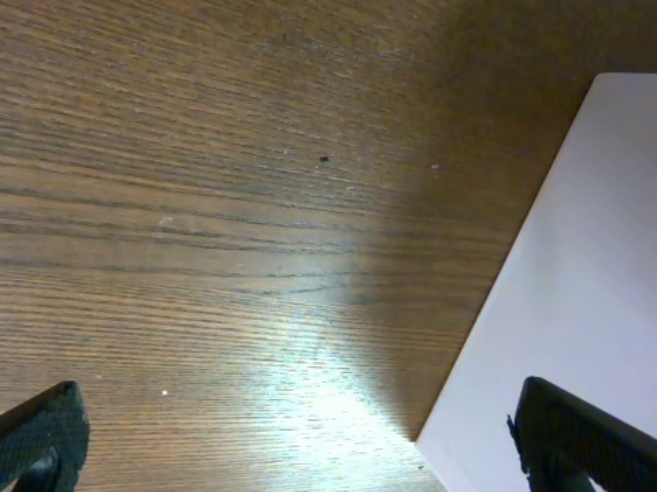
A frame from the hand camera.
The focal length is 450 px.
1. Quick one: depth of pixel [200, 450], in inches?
7.0 in.
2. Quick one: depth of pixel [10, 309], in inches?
5.1 in.
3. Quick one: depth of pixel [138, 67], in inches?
4.8 in.
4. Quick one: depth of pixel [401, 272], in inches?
7.3 in.
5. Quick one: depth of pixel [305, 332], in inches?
6.9 in.
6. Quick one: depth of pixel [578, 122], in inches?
7.3 in.
